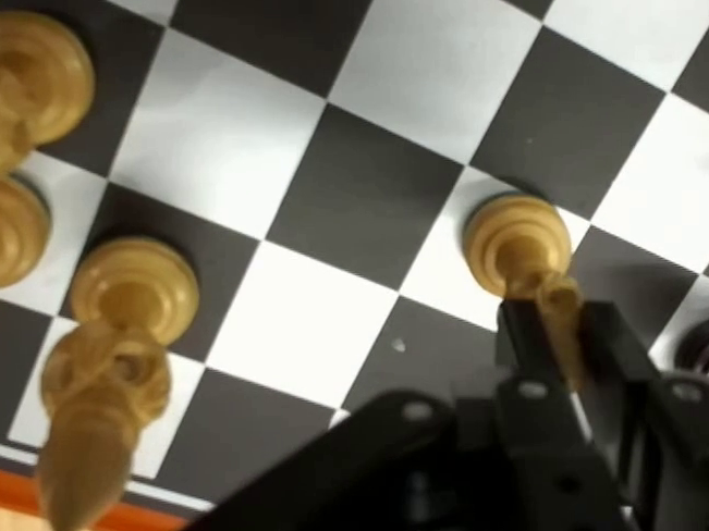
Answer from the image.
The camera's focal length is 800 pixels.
Q: Give me the range from the camera to point x=381, y=183. (in centimetres)
A: 20.4 cm
Q: Quick sanity check: point x=575, y=389 more than 7 cm out from the camera?
A: yes
Q: Range to point x=146, y=467? (in centimetres)
A: 23.1 cm
Q: Point x=361, y=384 and point x=381, y=183: distance? (in centimetres)
A: 6.0 cm
Q: Is point x=132, y=223 out past 10 cm from the camera?
A: yes
Q: How far is point x=254, y=15 from me, looking through this camera? (in centimetres)
A: 18.6 cm
Q: Next, the distance between point x=146, y=467 and point x=575, y=389. (in centimetres)
A: 12.9 cm
